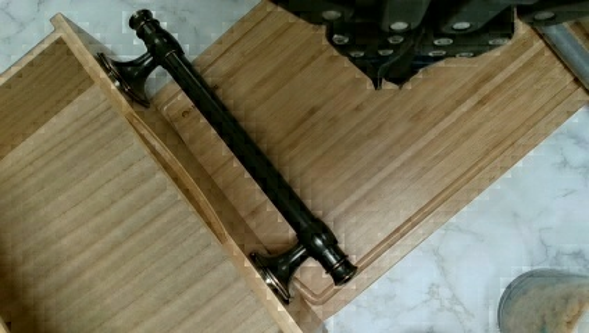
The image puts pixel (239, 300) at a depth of 42.4 cm.
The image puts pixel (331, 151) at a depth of 43.5 cm.
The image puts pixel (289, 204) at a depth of 37.0 cm.
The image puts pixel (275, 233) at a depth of 42.8 cm.
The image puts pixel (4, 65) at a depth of 49.4 cm.
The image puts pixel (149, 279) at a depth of 43.3 cm.
